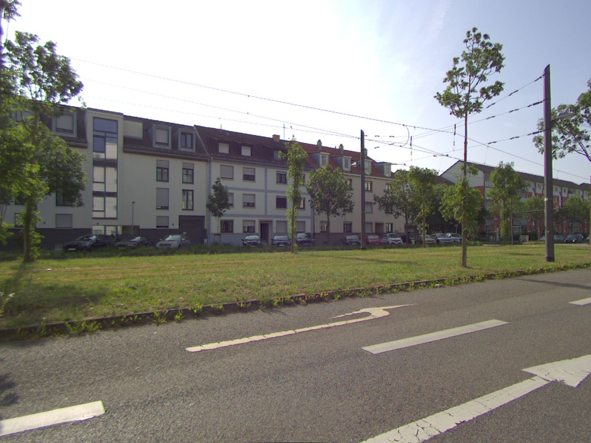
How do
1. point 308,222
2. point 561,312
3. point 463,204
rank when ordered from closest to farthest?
1. point 561,312
2. point 463,204
3. point 308,222

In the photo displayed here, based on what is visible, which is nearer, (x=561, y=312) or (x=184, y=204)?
(x=561, y=312)

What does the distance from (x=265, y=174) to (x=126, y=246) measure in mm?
22690

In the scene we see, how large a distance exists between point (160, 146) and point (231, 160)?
801 cm

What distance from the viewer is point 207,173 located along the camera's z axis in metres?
40.8

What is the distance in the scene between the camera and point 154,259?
49.9 ft

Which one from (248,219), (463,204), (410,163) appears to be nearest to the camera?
(463,204)

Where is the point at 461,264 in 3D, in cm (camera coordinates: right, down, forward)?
(567, 142, 1241)

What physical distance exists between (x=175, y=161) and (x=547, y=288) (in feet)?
119

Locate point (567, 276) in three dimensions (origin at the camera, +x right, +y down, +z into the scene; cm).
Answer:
(858, 167, 1143)

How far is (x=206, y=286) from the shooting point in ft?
24.9

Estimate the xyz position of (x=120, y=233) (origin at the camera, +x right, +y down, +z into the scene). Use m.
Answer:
(-17.25, 1.14, 35.83)

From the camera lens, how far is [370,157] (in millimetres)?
60799

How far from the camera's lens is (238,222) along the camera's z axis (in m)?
42.8

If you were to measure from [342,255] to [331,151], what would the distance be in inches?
1567

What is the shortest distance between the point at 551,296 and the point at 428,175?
21832mm

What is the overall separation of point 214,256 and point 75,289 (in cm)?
937

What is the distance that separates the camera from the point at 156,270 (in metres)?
11.1

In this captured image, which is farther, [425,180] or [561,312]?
[425,180]

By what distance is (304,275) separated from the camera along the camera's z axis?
9.38m

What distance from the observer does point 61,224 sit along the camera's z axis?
33017 millimetres

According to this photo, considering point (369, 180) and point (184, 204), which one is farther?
point (369, 180)

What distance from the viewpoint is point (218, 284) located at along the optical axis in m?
7.85
